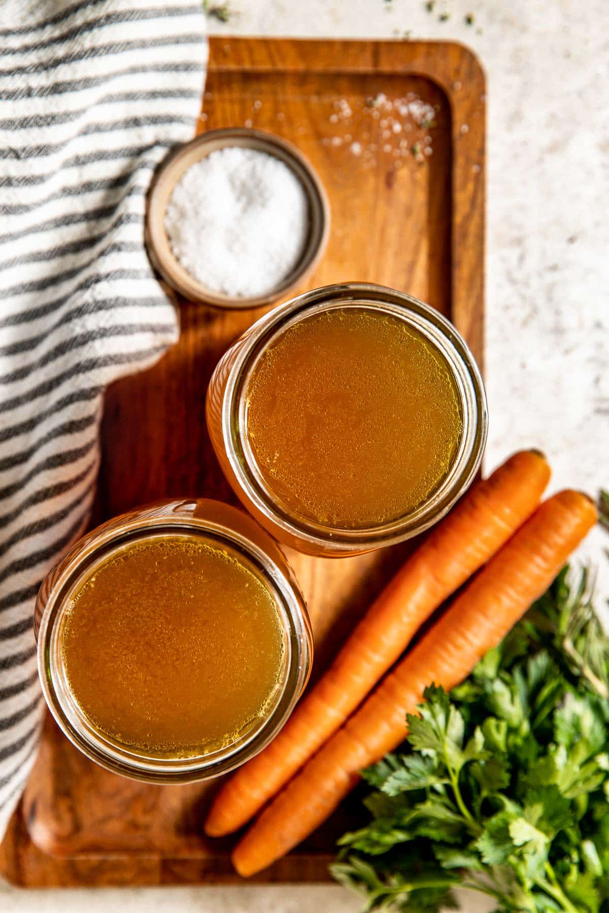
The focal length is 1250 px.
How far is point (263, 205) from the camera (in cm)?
44.9
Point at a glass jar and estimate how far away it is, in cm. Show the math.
Position in the image: (143, 529)
Edge pixels: (102, 765), (239, 511)
Apparent size = √((239 − 102)² + (765 − 511)²) = 289 px
Physical size ≈ 8.8 cm
Distance = focal length × physical size ÷ apparent size = 1250 × 8.8 ÷ 289 = 38.1 cm
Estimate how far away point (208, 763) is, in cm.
37.7
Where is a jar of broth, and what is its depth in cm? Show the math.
Position in the image: (172, 640)
Edge pixels: (114, 771), (235, 508)
Apparent size = √((235 − 114)² + (771 − 508)²) = 289 px
Physical size ≈ 8.8 cm
Distance = focal length × physical size ÷ apparent size = 1250 × 8.8 ÷ 289 = 38.1 cm
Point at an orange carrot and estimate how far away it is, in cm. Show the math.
Position in the image: (389, 631)
Edge pixels: (211, 834), (540, 456)
Apparent size = √((540 − 211)² + (834 − 456)²) = 501 px
Physical size ≈ 18.8 cm
Distance = focal length × physical size ÷ apparent size = 1250 × 18.8 ÷ 501 = 46.9 cm
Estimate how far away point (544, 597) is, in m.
0.480
